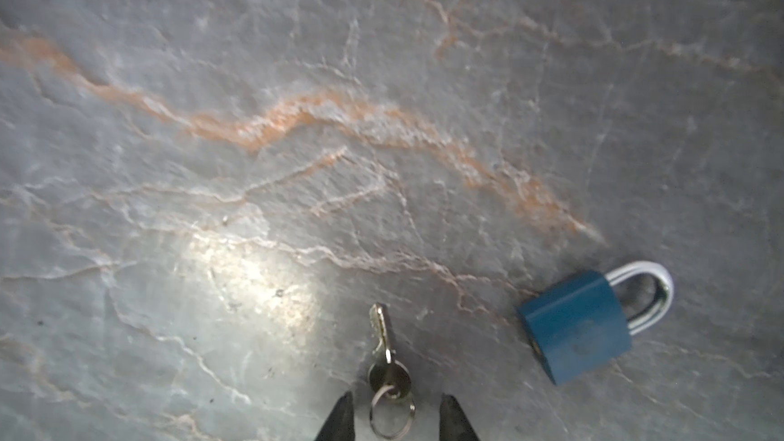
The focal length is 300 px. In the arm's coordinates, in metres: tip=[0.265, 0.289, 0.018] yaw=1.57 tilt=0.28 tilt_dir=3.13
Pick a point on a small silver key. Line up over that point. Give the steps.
Small silver key: at (387, 350)
Going straight down, the gripper lands at: (392, 402)
Gap right in the image ≈ -0.001 m
Gap up in the image ≈ 0.017 m
Image right, in the arm's axes = (cos(yaw), sin(yaw)) = (cos(1.57), sin(1.57)) = (0.001, 1.000)
Image up, in the arm's axes = (-sin(yaw), cos(yaw)) = (-1.000, 0.001)
Move = gap right × image right + gap up × image up = -0.001 × (0.001, 1.000) + 0.017 × (-1.000, 0.001) = (-0.017, -0.001) m
Target = tip + move = (0.265, 0.289) + (-0.017, -0.001) = (0.248, 0.288) m
Distance to move = √((-0.017)² + (-0.001)²) = 0.017 m
Already lined up (within 0.02 m)? 0.017 < 0.02, so yes
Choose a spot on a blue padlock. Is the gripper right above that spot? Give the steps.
Blue padlock: at (576, 324)
Going straight down, the gripper lands at: (392, 402)
Gap right in the image ≈ 0.052 m
Gap up in the image ≈ 0.030 m
Image right, in the arm's axes = (cos(yaw), sin(yaw)) = (cos(1.57), sin(1.57)) = (0.001, 1.000)
Image up, in the arm's axes = (-sin(yaw), cos(yaw)) = (-1.000, 0.001)
Move = gap right × image right + gap up × image up = 0.052 × (0.001, 1.000) + 0.030 × (-1.000, 0.001) = (-0.030, 0.052) m
Target = tip + move = (0.265, 0.289) + (-0.030, 0.052) = (0.235, 0.341) m
Distance to move = √((-0.030)² + 0.052²) = 0.060 m
Lined up (within 0.02 m)? 0.060 ≥ 0.02, so no
